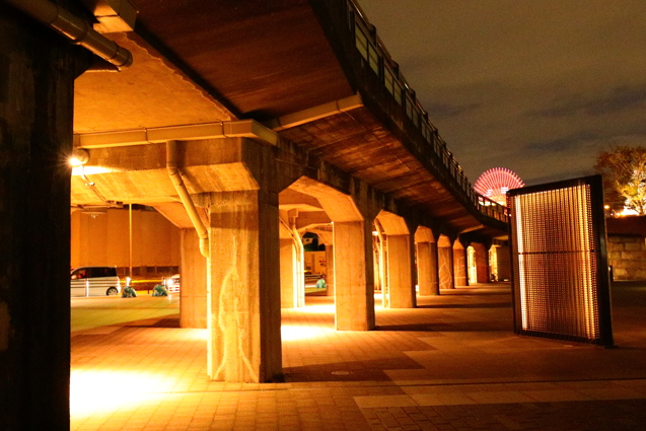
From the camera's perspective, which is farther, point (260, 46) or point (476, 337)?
point (476, 337)

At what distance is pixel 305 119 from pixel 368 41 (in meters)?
2.68

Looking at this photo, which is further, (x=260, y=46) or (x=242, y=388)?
(x=242, y=388)

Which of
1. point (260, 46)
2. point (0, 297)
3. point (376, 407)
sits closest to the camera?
point (0, 297)

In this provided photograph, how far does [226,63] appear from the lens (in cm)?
692

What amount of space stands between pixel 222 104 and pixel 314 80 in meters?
1.33

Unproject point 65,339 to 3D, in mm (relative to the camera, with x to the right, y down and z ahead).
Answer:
(-1811, 867, 4233)

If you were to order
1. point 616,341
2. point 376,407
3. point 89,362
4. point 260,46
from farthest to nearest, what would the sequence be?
point 616,341
point 89,362
point 376,407
point 260,46

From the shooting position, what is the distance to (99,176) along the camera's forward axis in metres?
10.7

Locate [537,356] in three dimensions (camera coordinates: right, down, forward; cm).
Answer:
(425, 279, 1242)

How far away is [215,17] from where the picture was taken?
5.67 metres

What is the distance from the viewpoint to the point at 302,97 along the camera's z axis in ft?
29.2

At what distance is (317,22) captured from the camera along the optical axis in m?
6.20

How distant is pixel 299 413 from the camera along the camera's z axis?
7980mm

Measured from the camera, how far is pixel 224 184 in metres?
9.92

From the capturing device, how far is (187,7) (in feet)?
17.6

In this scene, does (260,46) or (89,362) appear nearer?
(260,46)

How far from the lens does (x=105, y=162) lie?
32.8 feet

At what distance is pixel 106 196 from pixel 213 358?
399 cm

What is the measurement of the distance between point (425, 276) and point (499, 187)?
47.5 m

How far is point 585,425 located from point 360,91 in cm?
543

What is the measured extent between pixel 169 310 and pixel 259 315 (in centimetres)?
1603

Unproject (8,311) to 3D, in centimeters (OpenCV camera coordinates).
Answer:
(-196, 60, 373)
